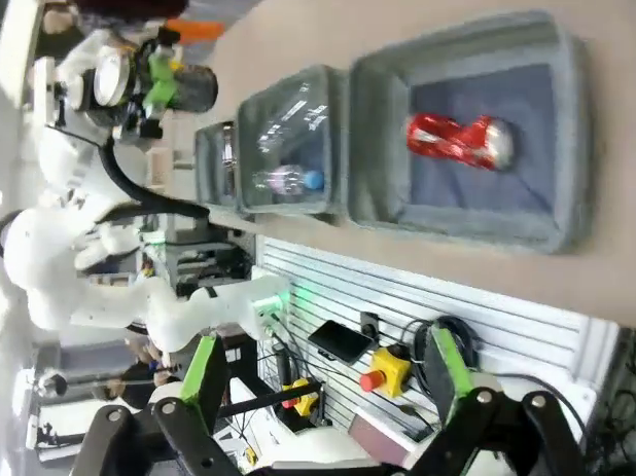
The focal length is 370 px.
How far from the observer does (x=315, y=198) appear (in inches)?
26.28

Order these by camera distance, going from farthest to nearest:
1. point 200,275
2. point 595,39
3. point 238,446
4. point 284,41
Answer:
point 200,275
point 238,446
point 284,41
point 595,39

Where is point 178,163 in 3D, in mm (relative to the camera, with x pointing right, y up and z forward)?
(-904, 484, 2284)

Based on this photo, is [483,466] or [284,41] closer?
[483,466]

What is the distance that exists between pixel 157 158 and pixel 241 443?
1773mm

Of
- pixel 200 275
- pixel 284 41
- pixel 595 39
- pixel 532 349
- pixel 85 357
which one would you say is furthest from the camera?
pixel 85 357

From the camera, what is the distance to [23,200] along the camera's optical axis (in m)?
4.036

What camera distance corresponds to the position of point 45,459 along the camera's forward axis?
91.35 inches

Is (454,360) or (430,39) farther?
(430,39)

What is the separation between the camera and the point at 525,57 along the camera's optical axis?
1.056 ft

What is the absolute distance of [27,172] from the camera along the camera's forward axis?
4.051 m

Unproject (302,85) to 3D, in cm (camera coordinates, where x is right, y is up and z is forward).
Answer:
(-2.7, 25.8, 59.8)

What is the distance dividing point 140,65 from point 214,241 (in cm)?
225.4

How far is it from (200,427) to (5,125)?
5092 millimetres

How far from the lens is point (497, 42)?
0.324 m

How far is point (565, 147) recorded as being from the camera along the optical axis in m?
0.247

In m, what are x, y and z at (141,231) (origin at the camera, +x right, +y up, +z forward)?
(-1.145, 0.043, 2.244)

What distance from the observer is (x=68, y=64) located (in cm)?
176.3

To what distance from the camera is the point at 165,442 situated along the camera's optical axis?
0.328ft

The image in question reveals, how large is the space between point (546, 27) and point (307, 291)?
835mm

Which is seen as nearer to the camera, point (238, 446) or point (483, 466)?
point (483, 466)

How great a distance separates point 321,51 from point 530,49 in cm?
41.4

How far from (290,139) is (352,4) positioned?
0.291 meters
